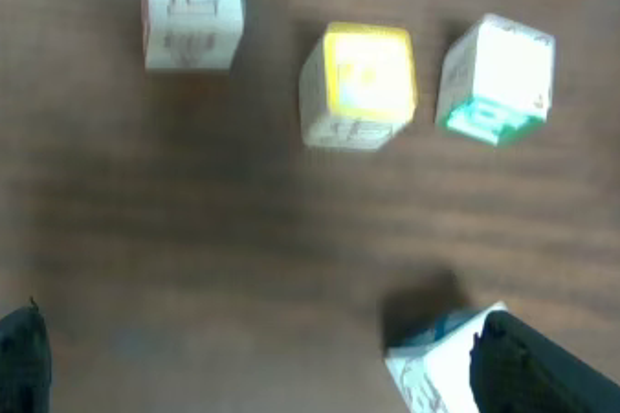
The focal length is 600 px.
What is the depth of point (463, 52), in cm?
23.0
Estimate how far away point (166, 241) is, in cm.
19.4
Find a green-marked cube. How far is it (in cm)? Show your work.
Pixel: (498, 66)
Opposite edges: (479, 138), (517, 25)
Apparent size = sqrt((517 - 479)^2 + (138 - 25)^2) = 119 px
True size ≈ 4.5 cm
Depth = focal length * true size / apparent size = 600 * 4.5 / 119 = 22.7 cm
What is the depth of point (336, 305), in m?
0.199
